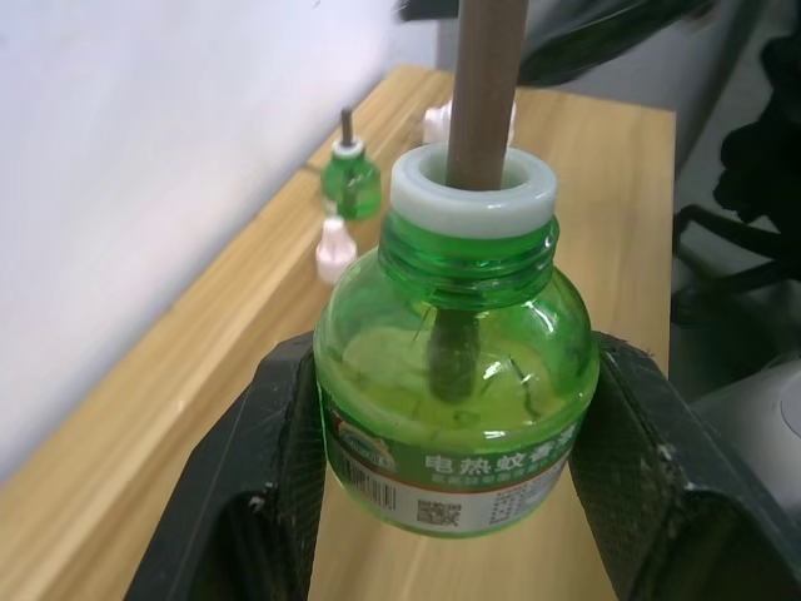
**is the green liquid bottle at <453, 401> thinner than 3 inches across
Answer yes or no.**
Yes.

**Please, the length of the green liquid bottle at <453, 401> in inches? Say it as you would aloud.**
Two inches.

